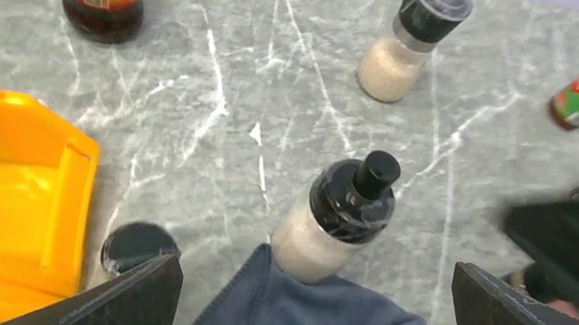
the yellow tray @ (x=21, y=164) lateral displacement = 234 millimetres left
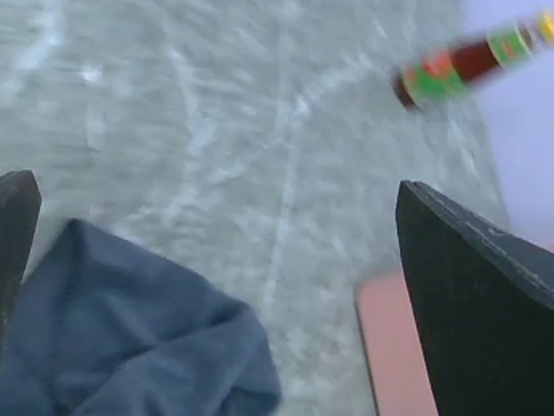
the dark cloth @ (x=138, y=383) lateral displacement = 56 millimetres left
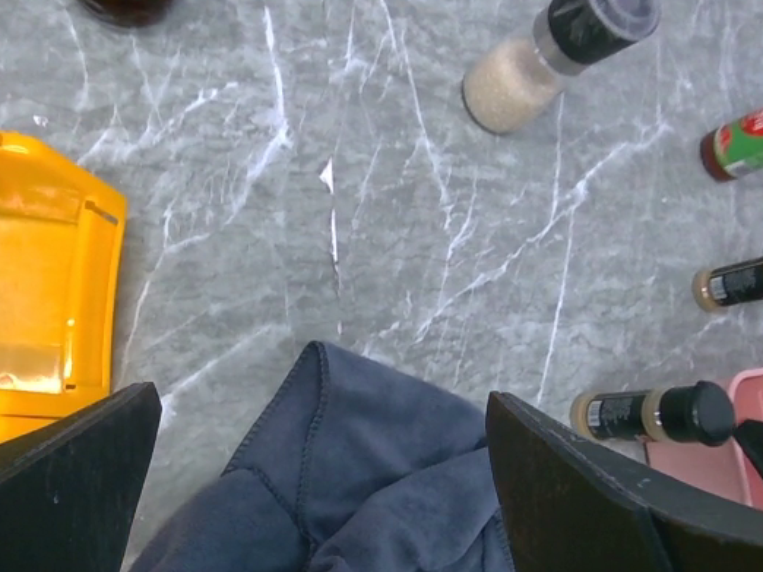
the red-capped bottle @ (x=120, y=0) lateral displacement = 128 millimetres left
